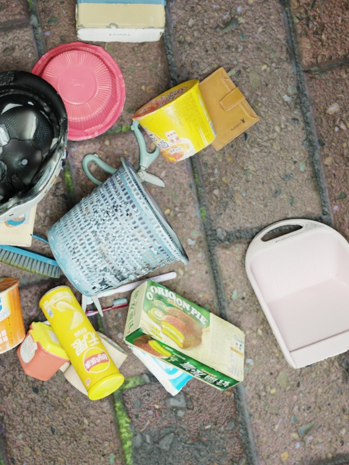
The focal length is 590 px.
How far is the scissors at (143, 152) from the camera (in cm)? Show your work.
Edges: (83, 157), (157, 156)
Physical size across the line of sight ≈ 14.5 cm
Size in pixels = sqrt((157 - 83)^2 + (157 - 156)^2) = 74 px
Distance = focal length * physical size / size in pixels = 590 * 14.5 / 74 = 115.6 cm
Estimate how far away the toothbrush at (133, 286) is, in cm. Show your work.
Edges: (82, 300), (176, 275)
Physical size across the line of sight ≈ 19.5 cm
Size in pixels = sqrt((176 - 82)^2 + (300 - 275)^2) = 97 px
Distance = focal length * physical size / size in pixels = 590 * 19.5 / 97 = 118.6 cm
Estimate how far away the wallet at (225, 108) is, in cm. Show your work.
Edges: (199, 82), (239, 135)
Physical size across the line of sight ≈ 13.1 cm
Size in pixels = sqrt((239 - 199)^2 + (135 - 82)^2) = 66 px
Distance = focal length * physical size / size in pixels = 590 * 13.1 / 66 = 117.1 cm
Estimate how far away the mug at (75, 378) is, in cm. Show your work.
Edges: (71, 385), (115, 342)
Physical size across the line of sight ≈ 12.0 cm
Size in pixels = sqrt((115 - 71)^2 + (385 - 342)^2) = 62 px
Distance = focal length * physical size / size in pixels = 590 * 12.0 / 62 = 114.2 cm
